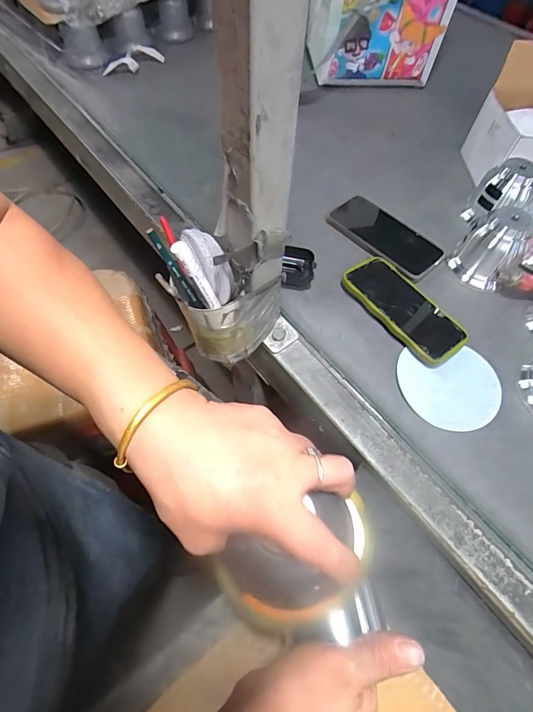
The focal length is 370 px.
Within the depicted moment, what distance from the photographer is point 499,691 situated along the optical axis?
304 millimetres

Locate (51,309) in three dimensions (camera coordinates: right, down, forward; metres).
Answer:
(-0.129, -0.028, 0.220)

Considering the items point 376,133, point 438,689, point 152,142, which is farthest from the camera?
point 376,133

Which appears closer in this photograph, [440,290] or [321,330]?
[321,330]

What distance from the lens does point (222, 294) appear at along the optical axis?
1.212ft

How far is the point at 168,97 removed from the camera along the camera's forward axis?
2.359ft

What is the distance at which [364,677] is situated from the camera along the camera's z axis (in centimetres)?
21.1

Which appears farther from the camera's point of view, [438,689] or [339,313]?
[339,313]

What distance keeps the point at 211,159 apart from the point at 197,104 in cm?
16.0

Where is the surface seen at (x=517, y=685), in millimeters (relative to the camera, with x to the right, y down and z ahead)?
(210, 275, 307)

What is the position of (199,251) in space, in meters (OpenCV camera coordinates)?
(-0.064, -0.099, 0.349)

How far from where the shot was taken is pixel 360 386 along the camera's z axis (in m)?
0.42

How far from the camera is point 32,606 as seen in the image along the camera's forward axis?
22.4 centimetres

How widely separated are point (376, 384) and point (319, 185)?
34.7 cm

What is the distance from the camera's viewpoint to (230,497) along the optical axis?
0.19 metres

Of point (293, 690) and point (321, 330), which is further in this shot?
point (321, 330)

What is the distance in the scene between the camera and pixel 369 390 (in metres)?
0.41

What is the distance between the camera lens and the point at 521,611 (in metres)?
0.32

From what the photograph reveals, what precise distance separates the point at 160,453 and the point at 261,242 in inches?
8.06

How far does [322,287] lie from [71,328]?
0.34m

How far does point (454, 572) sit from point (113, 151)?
0.76 metres

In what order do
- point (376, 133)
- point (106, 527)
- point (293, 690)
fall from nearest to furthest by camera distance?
1. point (293, 690)
2. point (106, 527)
3. point (376, 133)

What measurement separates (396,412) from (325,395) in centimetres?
8.2
